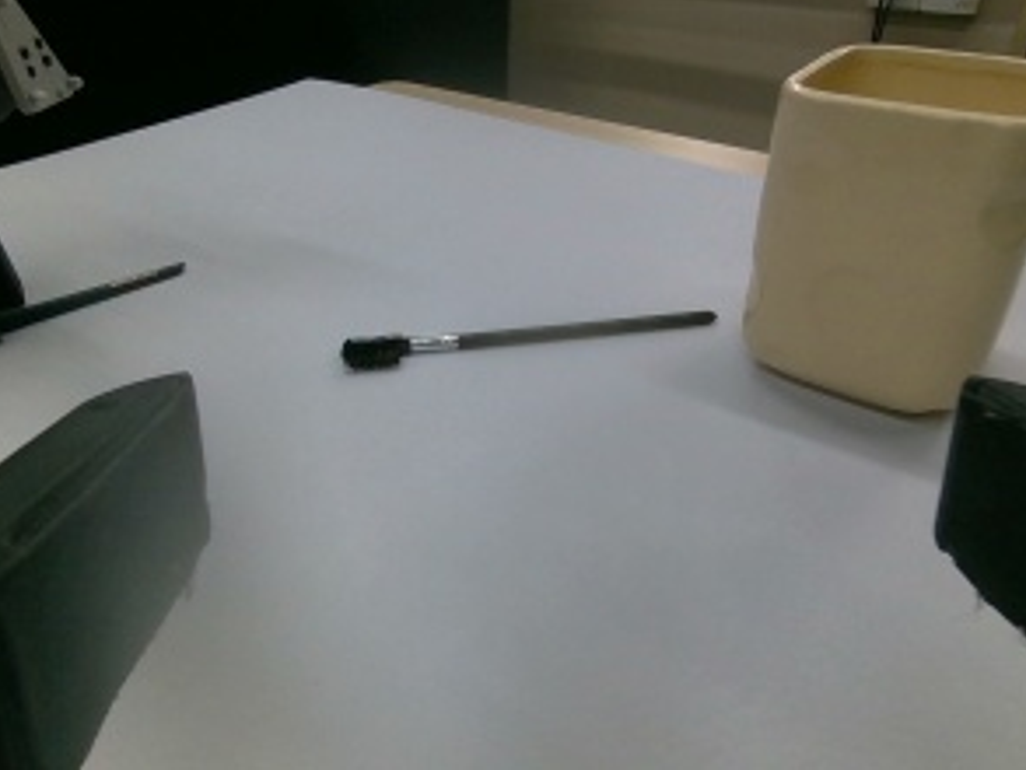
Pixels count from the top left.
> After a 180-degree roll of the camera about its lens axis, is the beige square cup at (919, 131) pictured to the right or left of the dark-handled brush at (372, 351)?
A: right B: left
B
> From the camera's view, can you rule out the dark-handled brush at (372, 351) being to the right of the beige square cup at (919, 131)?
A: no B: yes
B
